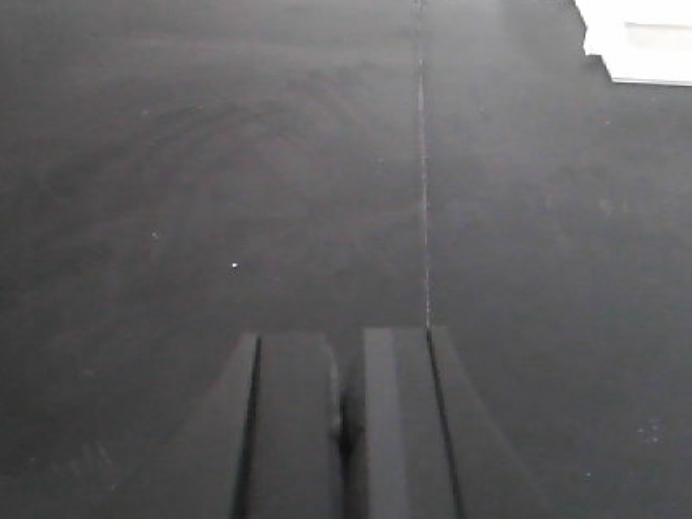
Comparing how far pixel (63, 346) and pixel (238, 366) are from the camera, the nearer is pixel (238, 366).
From where the picture was taken, pixel (477, 424) is about 9.2cm away.
The depth of pixel (578, 348) is 35.0cm.
In camera coordinates, pixel (453, 400) has a depth of 9.6cm.
The depth of pixel (396, 306) is 36.6cm.
The depth at pixel (286, 33) is 62.5cm.
